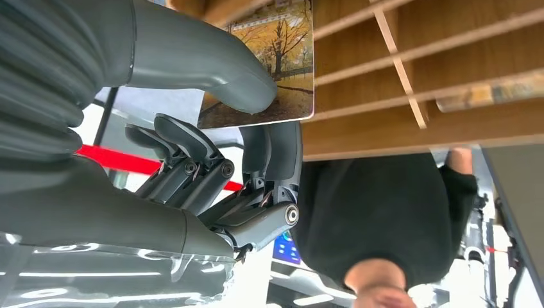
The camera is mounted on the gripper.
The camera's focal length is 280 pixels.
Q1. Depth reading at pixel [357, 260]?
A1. ~67.0 centimeters

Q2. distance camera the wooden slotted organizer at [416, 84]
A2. ~14.0 centimeters

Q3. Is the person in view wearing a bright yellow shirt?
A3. No, the person's shirt is black.

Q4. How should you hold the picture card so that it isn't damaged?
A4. Gently, without bending it

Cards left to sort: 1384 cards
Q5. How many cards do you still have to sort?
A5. 1384 cards

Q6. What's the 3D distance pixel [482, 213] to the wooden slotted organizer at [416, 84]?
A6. ~220.9 centimeters

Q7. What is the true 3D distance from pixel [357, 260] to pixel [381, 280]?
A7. ~6.8 centimeters

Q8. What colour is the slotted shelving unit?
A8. Light brown

